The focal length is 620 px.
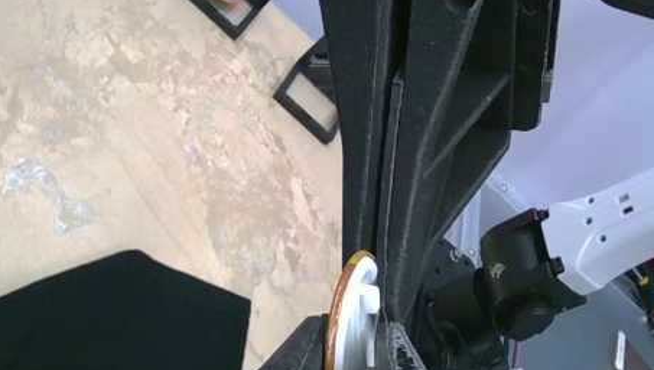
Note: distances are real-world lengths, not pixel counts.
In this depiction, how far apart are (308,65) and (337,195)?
0.144m

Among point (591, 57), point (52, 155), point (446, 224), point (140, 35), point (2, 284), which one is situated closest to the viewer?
point (446, 224)

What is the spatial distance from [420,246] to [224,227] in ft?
1.093

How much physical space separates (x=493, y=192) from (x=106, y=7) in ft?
1.619

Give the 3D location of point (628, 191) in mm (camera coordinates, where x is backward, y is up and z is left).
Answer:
(-447, -5, -226)

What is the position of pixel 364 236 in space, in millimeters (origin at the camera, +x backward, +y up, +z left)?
(-149, -12, -9)

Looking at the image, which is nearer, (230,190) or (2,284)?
(2,284)

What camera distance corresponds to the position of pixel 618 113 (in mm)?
717

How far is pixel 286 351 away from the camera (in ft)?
0.380

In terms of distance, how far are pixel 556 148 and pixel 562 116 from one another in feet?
0.162

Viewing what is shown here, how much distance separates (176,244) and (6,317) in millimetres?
127

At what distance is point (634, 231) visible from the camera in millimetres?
437

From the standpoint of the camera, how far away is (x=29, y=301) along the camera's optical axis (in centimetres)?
34.6

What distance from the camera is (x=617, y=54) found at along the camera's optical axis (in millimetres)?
671

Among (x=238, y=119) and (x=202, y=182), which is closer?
(x=202, y=182)

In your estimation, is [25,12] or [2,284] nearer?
[2,284]

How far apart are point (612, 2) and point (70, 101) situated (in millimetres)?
353

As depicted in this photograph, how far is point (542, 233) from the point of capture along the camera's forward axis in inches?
19.15

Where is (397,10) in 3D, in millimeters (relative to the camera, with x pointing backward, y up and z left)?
(-154, 42, -18)

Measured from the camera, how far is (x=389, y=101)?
0.500 ft

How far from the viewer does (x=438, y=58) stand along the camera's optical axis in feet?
0.478

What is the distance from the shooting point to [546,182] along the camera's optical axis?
810 mm

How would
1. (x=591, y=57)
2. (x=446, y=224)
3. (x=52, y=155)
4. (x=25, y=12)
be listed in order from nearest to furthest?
(x=446, y=224) → (x=52, y=155) → (x=25, y=12) → (x=591, y=57)
